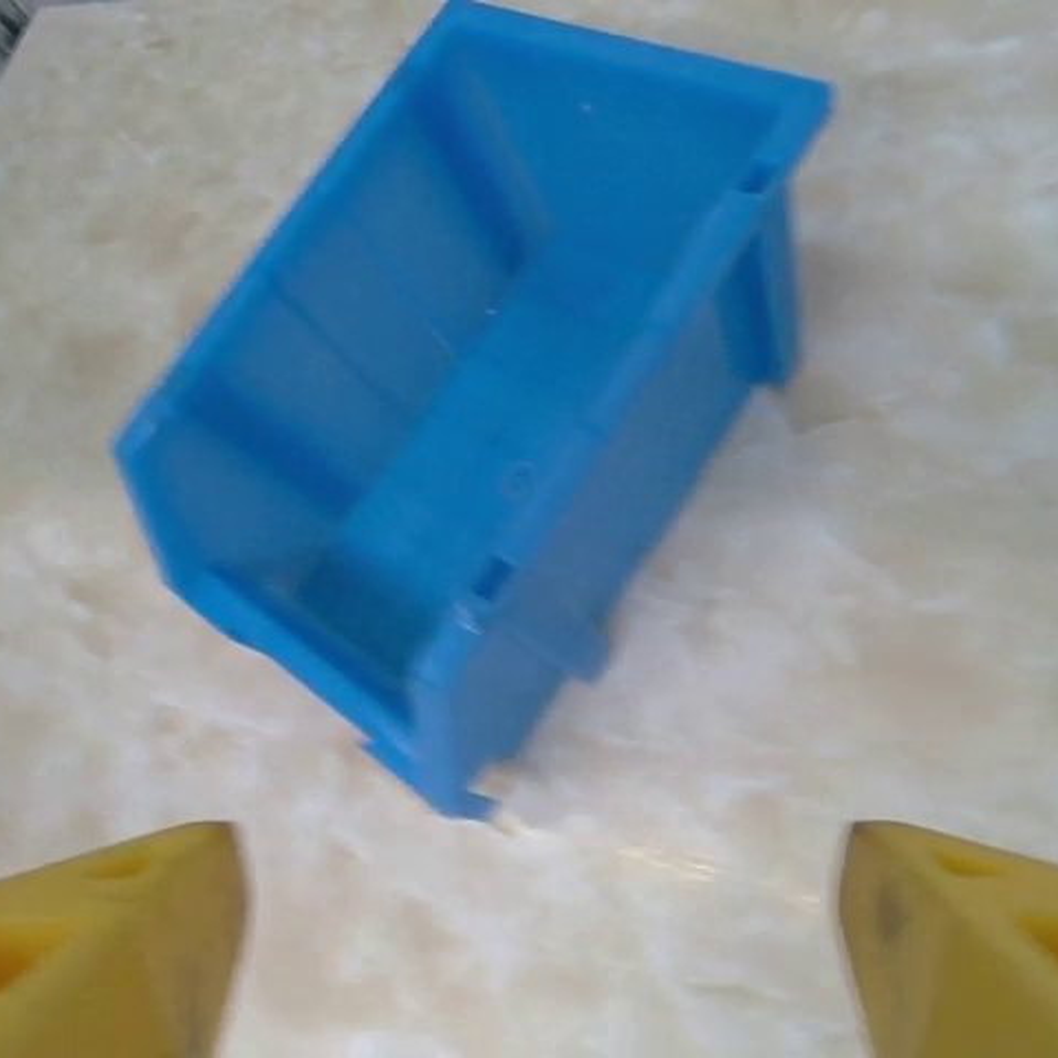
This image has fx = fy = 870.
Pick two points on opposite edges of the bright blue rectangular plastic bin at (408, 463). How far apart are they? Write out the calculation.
True size: about 24.7 cm
Opposite edges: (277, 660), (732, 64)
Size in the image = sqrt((732 - 277)^2 + (660 - 64)^2) = 750 px
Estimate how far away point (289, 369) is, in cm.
32.3
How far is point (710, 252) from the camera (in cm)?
24.2
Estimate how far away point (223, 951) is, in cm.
8.9
